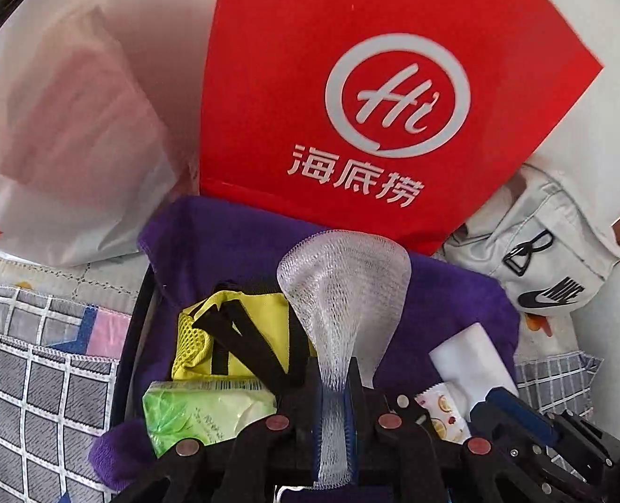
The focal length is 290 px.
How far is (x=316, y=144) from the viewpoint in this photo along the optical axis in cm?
17.7

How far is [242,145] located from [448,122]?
13.2 cm

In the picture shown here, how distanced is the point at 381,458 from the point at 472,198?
20.7 centimetres

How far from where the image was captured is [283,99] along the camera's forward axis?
0.501ft

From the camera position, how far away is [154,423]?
0.116 metres

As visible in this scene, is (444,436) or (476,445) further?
(444,436)

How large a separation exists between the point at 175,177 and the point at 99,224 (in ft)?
0.241

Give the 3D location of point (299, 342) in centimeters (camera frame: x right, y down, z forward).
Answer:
(-0.7, 5.7, 17.4)

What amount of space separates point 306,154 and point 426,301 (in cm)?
17.6

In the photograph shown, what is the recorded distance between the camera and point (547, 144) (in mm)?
220

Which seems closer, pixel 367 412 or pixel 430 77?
pixel 367 412

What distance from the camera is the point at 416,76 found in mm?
131

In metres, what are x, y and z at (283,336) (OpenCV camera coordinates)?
(-0.017, 0.053, 0.175)

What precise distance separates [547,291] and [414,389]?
21.9cm

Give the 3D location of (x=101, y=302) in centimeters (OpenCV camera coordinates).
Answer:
(-16.1, 3.2, 17.7)

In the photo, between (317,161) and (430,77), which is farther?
(317,161)

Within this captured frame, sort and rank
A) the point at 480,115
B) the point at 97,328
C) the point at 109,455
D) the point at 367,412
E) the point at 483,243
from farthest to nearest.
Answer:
the point at 483,243 > the point at 97,328 > the point at 480,115 > the point at 109,455 > the point at 367,412

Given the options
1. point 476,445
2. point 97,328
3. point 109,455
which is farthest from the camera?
point 97,328

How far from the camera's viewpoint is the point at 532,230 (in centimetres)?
23.2

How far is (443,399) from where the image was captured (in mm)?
189

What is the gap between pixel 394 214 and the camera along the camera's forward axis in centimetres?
22.3

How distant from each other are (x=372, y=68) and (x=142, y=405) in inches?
9.19

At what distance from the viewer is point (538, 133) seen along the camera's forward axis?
14.2cm
